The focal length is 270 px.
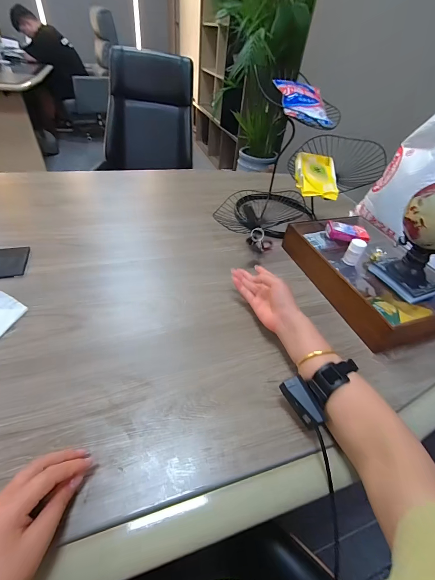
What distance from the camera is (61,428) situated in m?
0.373

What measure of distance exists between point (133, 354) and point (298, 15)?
6.378 feet

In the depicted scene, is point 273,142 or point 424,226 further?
point 273,142

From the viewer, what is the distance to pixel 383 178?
0.752 meters

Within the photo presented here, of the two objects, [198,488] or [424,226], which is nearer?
[198,488]

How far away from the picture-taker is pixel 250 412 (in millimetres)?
411

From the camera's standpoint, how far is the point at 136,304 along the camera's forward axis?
567 mm

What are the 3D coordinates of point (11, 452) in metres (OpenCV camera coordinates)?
(-0.261, 0.206, 0.347)

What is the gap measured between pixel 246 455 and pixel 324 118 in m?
0.759

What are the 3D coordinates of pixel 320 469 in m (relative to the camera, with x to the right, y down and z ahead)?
(0.140, 0.246, 0.375)

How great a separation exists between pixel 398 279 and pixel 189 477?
1.646 feet

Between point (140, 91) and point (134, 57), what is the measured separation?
166 millimetres

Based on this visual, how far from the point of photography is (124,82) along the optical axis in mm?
1680

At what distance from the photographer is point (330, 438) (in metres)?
0.395

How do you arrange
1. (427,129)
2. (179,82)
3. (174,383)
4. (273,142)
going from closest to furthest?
1. (174,383)
2. (427,129)
3. (179,82)
4. (273,142)

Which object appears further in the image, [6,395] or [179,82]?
[179,82]

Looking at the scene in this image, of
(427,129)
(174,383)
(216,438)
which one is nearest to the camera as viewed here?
(216,438)

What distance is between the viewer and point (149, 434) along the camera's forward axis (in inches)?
14.88

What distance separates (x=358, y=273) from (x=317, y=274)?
0.348 feet

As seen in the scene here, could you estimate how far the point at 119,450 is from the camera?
36.0cm

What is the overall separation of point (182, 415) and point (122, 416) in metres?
0.085

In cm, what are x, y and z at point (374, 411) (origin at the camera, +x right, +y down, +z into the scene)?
(19.9, 15.4, 34.7)

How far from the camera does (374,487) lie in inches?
12.52
